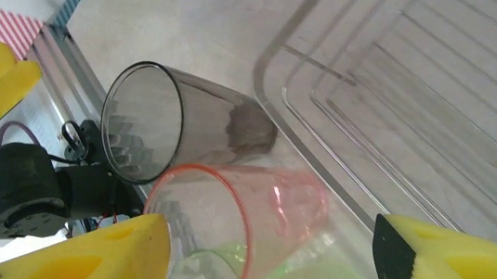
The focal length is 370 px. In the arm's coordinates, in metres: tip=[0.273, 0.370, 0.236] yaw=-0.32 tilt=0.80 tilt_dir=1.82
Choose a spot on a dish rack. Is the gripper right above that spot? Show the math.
Dish rack: at (413, 78)
Where the gripper would land: (408, 186)
Error right in the image ≈ 0.011 m
Error up in the image ≈ 0.084 m
Image right, in the arm's axes = (cos(yaw), sin(yaw)) = (cos(-0.32), sin(-0.32)) = (0.949, -0.315)
Image up, in the arm's axes = (-sin(yaw), cos(yaw)) = (0.315, 0.949)
Move = error right * image right + error up * image up = 0.011 * (0.949, -0.315) + 0.084 * (0.315, 0.949) = (0.037, 0.076) m
Goal = tip + move = (0.273, 0.370) + (0.037, 0.076) = (0.310, 0.446) m
Distance to move = sqrt(0.037^2 + 0.076^2) = 0.085 m
Lined up (within 0.02 m)? 0.085 >= 0.02, so no
